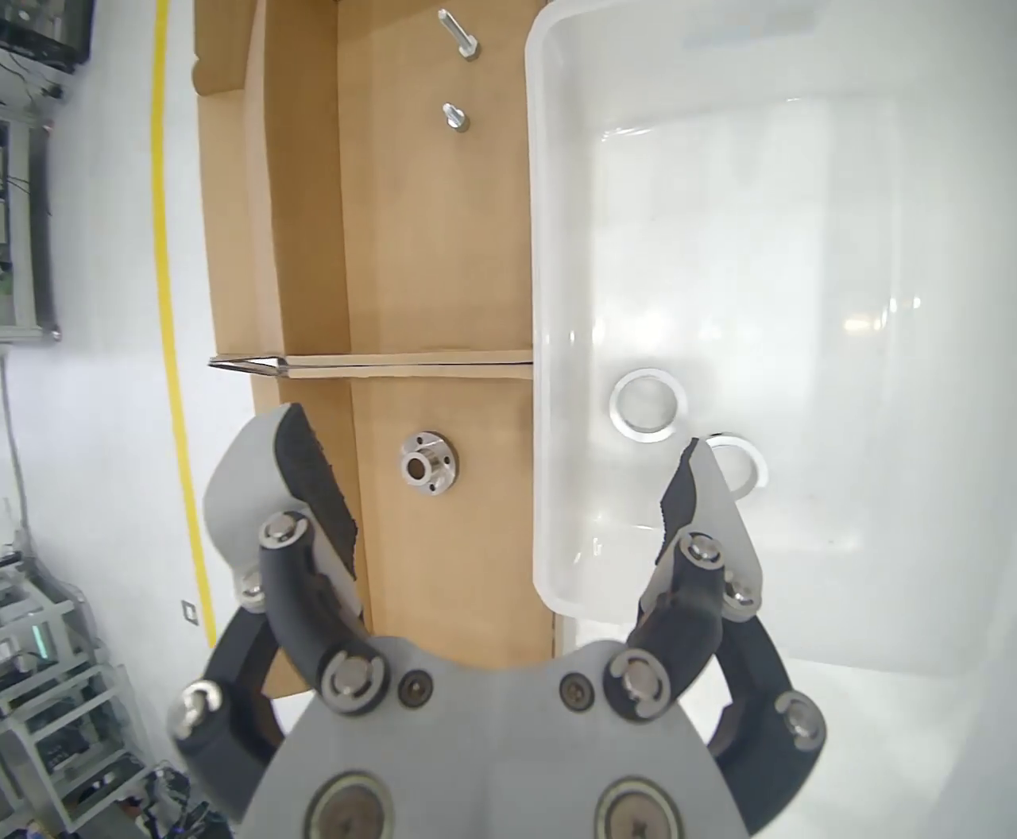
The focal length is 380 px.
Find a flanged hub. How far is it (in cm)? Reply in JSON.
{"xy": [426, 463], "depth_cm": 30.8}
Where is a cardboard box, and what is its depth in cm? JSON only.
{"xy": [431, 237], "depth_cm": 30.0}
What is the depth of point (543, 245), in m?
0.177
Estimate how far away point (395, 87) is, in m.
0.292
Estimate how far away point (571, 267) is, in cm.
22.7
